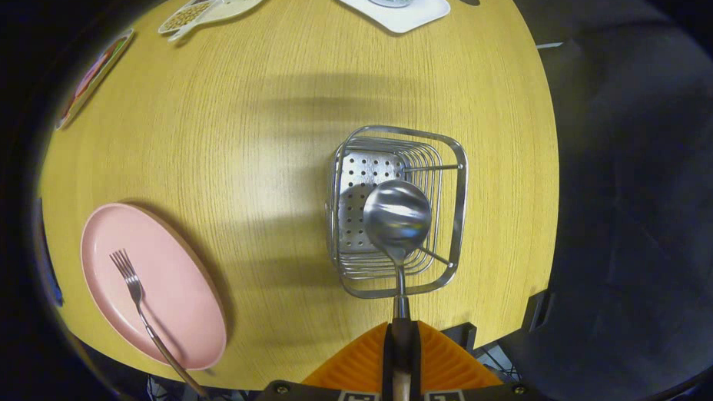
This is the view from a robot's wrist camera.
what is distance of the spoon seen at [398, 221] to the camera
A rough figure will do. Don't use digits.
Fourteen centimetres

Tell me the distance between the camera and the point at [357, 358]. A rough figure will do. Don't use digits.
Nine centimetres

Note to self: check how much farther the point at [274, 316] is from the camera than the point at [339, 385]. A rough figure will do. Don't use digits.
Sixteen centimetres

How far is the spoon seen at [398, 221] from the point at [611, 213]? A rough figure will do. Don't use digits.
Seventy-one centimetres

